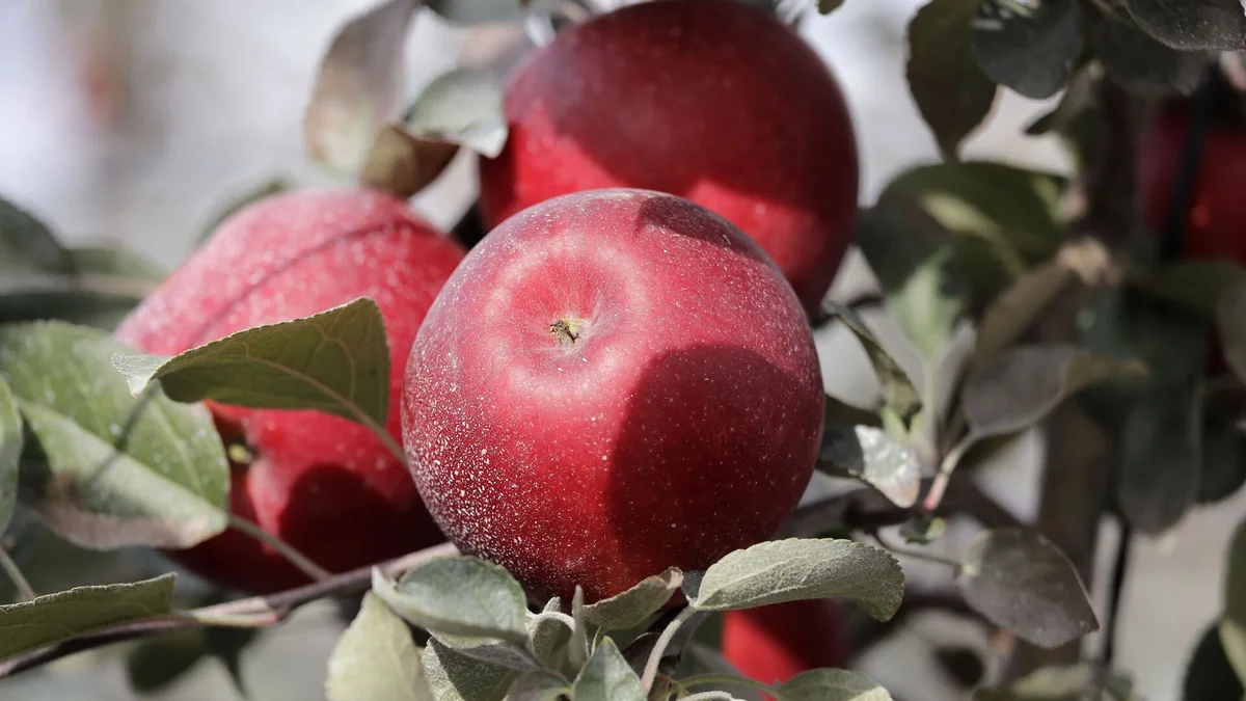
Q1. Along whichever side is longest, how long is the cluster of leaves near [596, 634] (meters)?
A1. About 0.100 m

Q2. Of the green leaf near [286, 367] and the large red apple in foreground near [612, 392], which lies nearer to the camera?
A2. The large red apple in foreground

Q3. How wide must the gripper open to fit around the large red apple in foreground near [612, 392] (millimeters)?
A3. About 78 mm

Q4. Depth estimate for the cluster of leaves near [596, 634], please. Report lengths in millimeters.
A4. About 293 mm

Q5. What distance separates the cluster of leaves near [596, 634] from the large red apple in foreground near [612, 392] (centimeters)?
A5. About 4.5 cm

